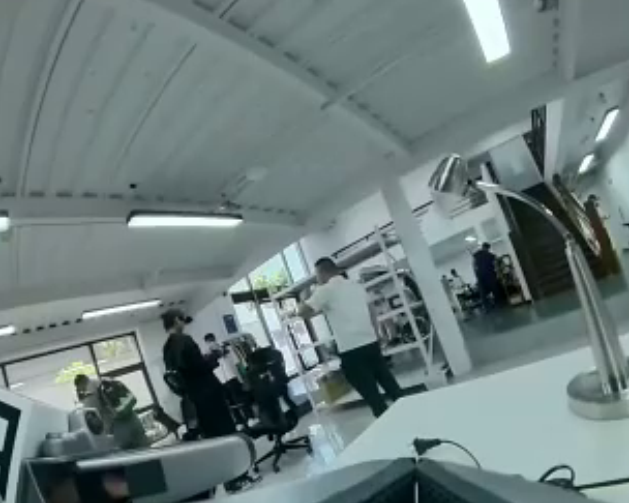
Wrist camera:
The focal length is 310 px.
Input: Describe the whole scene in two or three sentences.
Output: This is a tilted view of a bright indoor workspace with a white ceiling, long ceiling lights and large windows. Several people are standing around, near shelves and a black office chair. A silver desk lamp stands on a white tabletop on the right, and a staircase is visible in the background.
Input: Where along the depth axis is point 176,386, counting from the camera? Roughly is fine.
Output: The z-distance from the camera to point 176,386 is 2.7 metres.
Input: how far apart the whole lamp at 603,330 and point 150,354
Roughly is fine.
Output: Measured in 3D, the distance from the whole lamp at 603,330 to point 150,354 is 6.1 metres.
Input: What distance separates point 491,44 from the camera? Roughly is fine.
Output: From where the picture was taken, point 491,44 is about 1.8 metres away.
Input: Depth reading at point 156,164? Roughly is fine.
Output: In this image, the depth of point 156,164 is roughly 2.9 metres.
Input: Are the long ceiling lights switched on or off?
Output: The ceiling lights are switched on.
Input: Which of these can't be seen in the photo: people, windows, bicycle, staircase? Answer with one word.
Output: Bicycle
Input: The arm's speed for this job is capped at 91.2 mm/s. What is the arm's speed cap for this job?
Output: 91.2 mm/s
